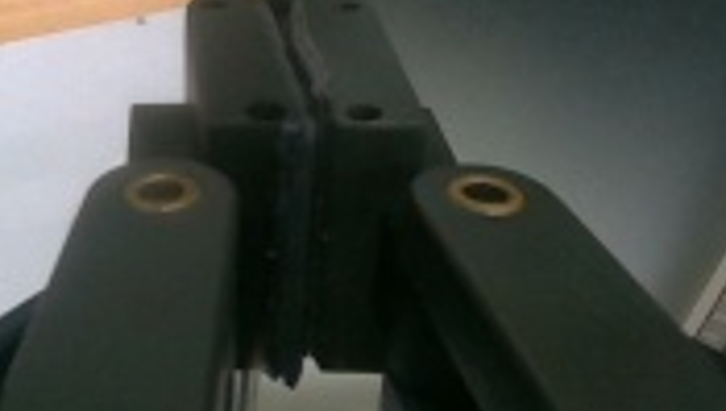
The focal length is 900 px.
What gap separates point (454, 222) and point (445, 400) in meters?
0.016

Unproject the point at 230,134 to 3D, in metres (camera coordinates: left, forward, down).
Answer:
(0.013, 0.086, -0.007)

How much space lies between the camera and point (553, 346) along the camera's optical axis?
2.56 inches

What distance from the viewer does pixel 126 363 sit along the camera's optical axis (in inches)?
2.37

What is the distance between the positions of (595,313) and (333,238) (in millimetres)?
28

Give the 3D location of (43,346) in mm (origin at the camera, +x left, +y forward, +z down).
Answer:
(22, 60, 10)

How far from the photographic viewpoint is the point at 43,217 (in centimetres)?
27.3

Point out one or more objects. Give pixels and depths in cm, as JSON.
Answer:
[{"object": "case", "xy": [661, 31], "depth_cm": 14.2}]

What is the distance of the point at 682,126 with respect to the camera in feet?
0.519

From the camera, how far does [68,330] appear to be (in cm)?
6.2

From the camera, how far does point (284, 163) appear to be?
0.088 m

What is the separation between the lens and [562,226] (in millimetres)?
78

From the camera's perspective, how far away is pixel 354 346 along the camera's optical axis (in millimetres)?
93

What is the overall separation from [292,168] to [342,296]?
14 millimetres
